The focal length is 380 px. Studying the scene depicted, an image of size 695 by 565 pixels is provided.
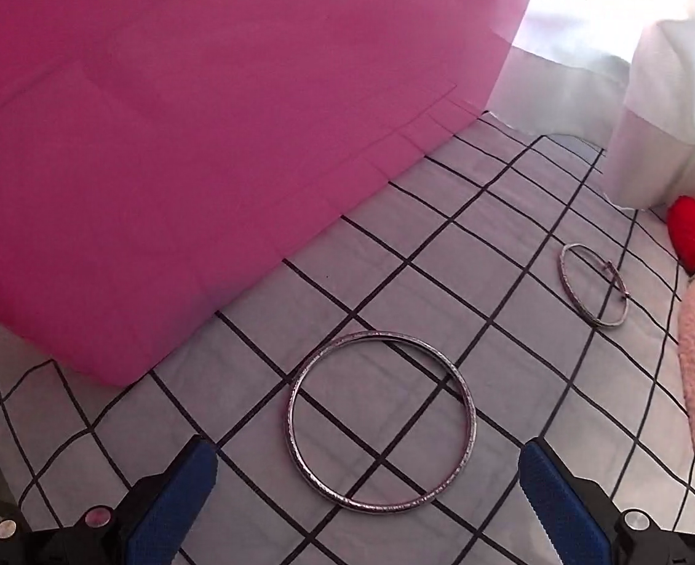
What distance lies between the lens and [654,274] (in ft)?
0.613

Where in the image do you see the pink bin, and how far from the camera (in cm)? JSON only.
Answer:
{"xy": [152, 106], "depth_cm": 7.1}

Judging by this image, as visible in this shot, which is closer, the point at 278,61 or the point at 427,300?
the point at 278,61

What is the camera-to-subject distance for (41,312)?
7.8cm

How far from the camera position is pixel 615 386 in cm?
14.3

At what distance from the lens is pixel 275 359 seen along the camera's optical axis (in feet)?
0.483

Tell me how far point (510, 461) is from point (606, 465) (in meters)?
0.050

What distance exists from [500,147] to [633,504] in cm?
23.6

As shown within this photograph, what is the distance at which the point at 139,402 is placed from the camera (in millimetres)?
133

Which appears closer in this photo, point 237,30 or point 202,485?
point 237,30

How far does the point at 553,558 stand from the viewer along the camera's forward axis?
10.1 centimetres

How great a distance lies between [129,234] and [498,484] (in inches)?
5.89

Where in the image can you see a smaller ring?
(592, 285)

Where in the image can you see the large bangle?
[381, 420]

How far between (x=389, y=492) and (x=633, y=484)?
114mm

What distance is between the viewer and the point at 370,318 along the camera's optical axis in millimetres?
160

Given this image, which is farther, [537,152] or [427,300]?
[537,152]

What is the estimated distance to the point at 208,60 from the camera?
73mm

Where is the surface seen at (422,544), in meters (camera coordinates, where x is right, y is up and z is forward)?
(0.025, -0.091, 0.108)

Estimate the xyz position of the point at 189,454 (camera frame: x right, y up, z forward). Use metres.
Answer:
(-0.045, -0.047, 0.092)
